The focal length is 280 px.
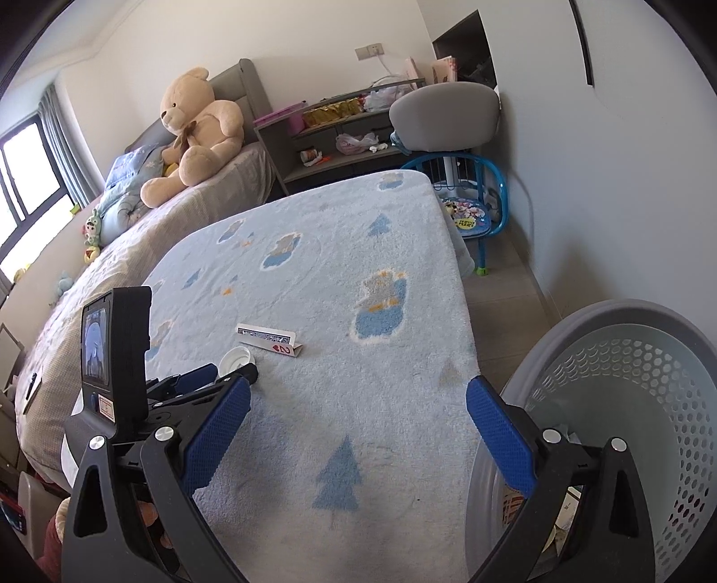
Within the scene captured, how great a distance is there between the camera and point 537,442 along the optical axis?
6.4 centimetres

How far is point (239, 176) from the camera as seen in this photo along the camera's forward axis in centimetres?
117.4

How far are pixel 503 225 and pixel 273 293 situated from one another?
2.270 ft

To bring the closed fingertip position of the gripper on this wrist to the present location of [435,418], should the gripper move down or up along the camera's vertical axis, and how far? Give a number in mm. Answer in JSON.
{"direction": "down", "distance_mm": 43}

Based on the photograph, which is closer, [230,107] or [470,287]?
[470,287]

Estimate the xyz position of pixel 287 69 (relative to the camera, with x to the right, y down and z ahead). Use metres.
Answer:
(-0.475, -1.538, 1.304)

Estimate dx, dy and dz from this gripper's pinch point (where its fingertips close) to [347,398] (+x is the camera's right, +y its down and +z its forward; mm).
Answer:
(-10, 38, 70)

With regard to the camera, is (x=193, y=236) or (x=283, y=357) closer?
(x=283, y=357)

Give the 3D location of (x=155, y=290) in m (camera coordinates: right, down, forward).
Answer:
(-0.438, -0.021, 0.474)

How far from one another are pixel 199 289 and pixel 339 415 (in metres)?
0.341

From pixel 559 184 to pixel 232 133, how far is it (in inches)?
60.13

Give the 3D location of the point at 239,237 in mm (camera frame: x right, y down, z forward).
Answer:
(-235, -125, 497)

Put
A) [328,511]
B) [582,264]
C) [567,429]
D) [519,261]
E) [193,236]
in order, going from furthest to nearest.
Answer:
[519,261], [193,236], [582,264], [567,429], [328,511]

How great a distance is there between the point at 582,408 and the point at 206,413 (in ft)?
1.109

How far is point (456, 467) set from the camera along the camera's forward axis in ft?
0.460

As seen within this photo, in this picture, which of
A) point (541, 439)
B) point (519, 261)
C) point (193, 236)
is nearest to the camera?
point (541, 439)

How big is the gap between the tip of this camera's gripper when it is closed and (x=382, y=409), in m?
0.071

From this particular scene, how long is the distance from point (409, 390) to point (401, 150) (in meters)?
1.057

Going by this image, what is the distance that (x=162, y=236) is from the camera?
74.6 cm

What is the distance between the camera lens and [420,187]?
415mm

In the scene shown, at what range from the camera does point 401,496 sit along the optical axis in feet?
0.448

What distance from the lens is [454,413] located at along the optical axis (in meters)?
0.166

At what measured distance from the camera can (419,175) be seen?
1.483 ft

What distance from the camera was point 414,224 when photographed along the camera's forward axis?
0.337m

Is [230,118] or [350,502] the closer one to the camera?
[350,502]

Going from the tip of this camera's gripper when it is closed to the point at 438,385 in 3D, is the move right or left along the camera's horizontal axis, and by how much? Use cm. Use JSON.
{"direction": "right", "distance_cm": 5.6}

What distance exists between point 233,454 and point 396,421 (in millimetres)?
138
